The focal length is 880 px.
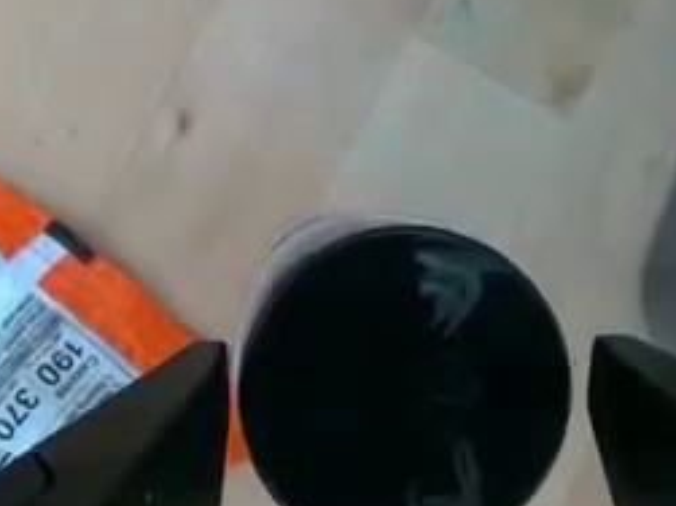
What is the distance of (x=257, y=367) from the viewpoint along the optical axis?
0.318 ft

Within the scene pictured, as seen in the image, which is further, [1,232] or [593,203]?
[593,203]

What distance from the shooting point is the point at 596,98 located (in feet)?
0.745

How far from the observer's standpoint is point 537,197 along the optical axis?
0.745ft

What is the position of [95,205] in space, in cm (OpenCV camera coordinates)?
(-6.1, -1.2, 22.0)

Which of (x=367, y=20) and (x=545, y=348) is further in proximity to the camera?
(x=367, y=20)

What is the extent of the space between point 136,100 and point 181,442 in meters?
0.150

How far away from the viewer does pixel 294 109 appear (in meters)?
0.222

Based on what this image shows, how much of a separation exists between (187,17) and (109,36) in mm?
20

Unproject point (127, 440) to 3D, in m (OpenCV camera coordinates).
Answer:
(-0.018, 0.016, 0.077)

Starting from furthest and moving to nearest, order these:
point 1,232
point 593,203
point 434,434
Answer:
point 593,203
point 1,232
point 434,434

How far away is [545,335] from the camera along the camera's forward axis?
97 mm

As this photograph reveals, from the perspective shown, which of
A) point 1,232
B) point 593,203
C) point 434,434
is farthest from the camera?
point 593,203

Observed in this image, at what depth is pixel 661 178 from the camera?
9.02 inches

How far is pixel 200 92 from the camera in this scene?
0.220m

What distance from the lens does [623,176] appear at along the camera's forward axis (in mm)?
228

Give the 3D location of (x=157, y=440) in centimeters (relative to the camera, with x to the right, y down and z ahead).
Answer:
(-1.6, 1.6, 7.8)

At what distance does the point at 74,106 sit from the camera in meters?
0.218

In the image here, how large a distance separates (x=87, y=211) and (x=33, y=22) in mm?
49

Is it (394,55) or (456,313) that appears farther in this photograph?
(394,55)

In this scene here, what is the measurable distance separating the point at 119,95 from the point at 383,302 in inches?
5.59

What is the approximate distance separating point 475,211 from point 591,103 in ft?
0.136

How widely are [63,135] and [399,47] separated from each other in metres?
0.089
